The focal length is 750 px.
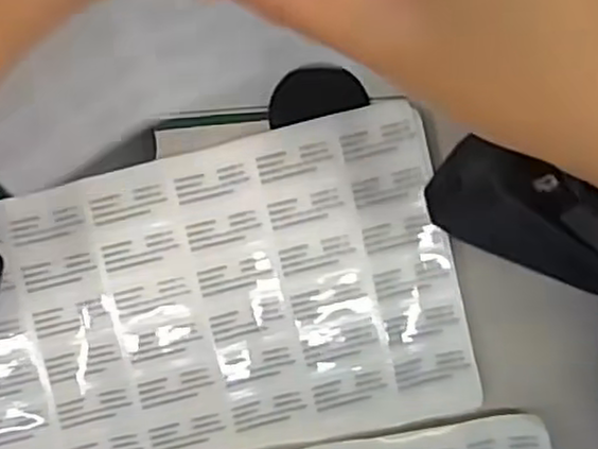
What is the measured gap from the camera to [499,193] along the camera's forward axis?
0.226 meters

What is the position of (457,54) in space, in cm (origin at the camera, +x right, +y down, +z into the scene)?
(3.4, -3.6, 17.4)

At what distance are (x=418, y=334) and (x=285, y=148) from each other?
0.088 metres

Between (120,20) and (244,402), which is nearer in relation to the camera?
(120,20)

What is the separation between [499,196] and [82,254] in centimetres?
15.0

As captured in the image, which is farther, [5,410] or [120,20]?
[5,410]

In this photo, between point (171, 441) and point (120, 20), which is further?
point (171, 441)

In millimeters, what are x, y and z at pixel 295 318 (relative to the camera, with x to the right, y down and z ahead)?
(-2, 37, 287)

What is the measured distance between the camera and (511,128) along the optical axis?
18.3 cm

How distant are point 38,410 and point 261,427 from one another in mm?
86

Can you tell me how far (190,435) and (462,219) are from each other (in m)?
0.129

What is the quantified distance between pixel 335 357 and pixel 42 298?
11.4cm

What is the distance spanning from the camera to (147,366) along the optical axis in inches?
10.95

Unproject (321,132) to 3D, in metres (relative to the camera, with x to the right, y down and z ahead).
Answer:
(0.007, -0.034, 0.291)

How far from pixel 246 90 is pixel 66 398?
0.445 feet

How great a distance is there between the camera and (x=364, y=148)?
0.293 metres

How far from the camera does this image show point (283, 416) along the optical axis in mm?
285

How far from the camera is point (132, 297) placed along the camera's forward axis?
0.279m

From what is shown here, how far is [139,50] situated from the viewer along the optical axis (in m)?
0.239

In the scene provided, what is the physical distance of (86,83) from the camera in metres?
0.239

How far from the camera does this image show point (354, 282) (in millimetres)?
290
